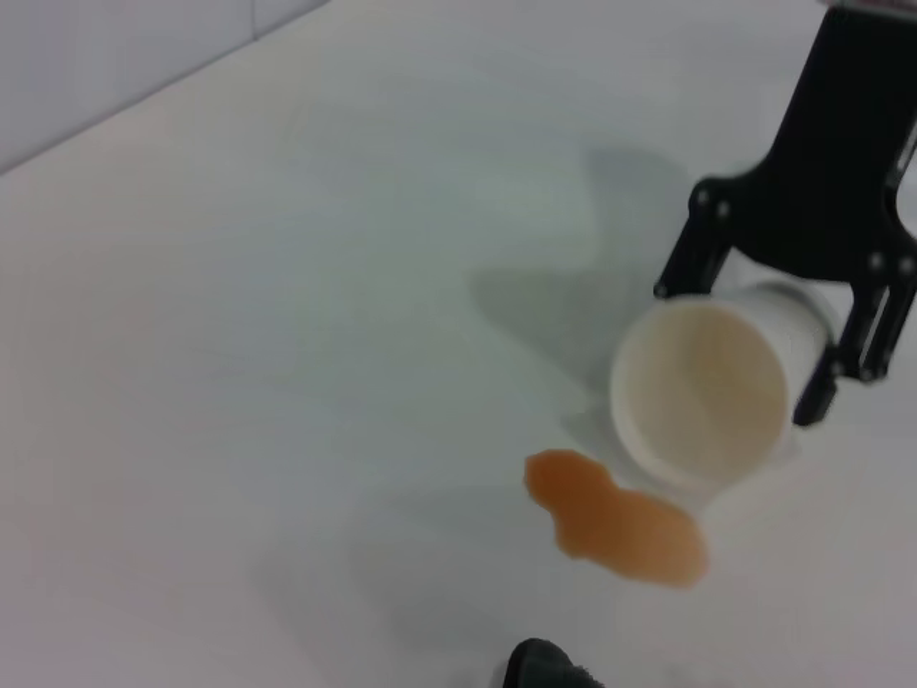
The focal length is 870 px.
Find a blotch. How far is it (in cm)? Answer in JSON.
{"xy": [619, 521], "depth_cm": 33.2}
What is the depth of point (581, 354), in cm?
40.2
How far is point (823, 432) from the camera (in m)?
0.380
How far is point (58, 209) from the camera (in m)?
0.447
